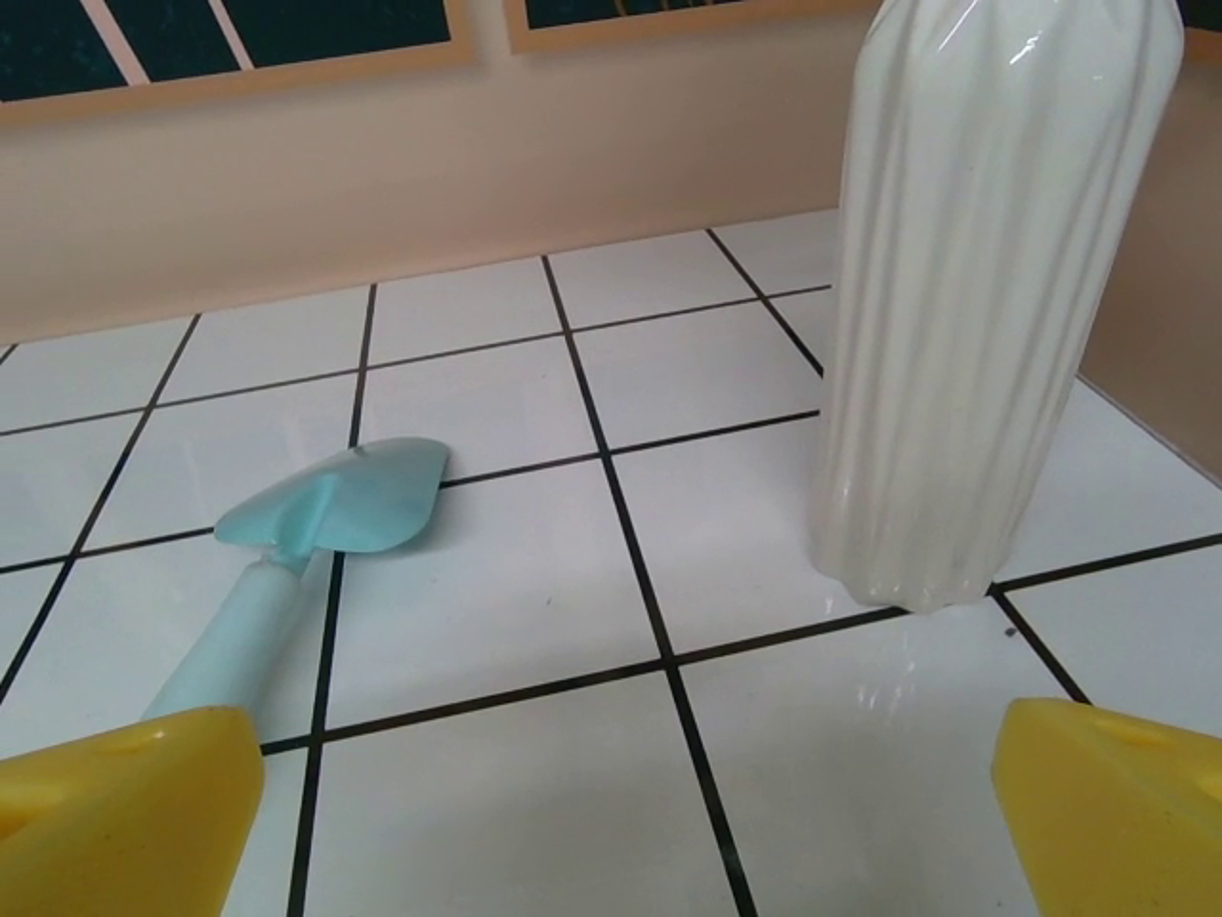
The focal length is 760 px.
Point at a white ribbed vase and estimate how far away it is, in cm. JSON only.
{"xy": [982, 287], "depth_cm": 15.7}
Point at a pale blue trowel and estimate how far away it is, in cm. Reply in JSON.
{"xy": [316, 526], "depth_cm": 23.6}
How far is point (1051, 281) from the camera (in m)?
0.16
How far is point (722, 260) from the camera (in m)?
0.42
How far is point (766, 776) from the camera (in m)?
0.19
